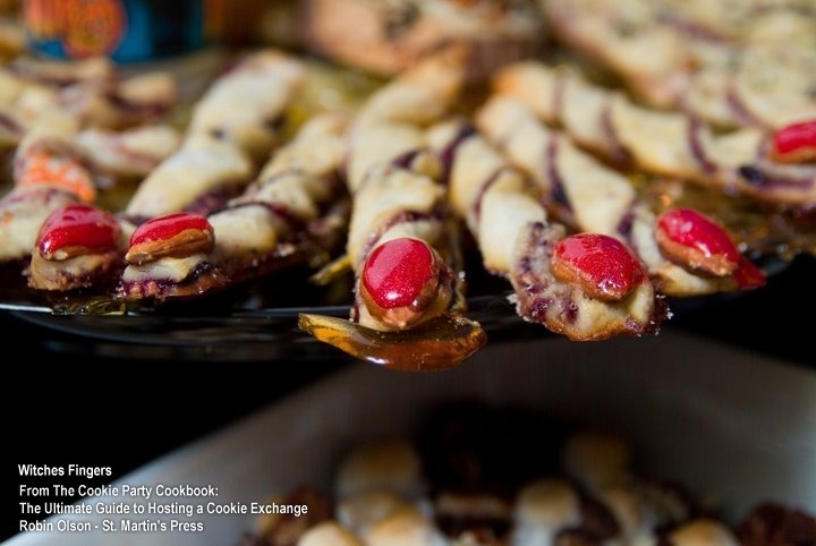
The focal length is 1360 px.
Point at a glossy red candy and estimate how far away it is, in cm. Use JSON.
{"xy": [697, 241], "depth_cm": 29.2}
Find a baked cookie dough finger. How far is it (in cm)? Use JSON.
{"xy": [617, 207], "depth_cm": 32.3}
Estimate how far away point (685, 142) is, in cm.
36.6
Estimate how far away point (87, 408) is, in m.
0.393
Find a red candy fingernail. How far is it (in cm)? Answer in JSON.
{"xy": [597, 265], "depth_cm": 27.4}
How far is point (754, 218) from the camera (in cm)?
34.2
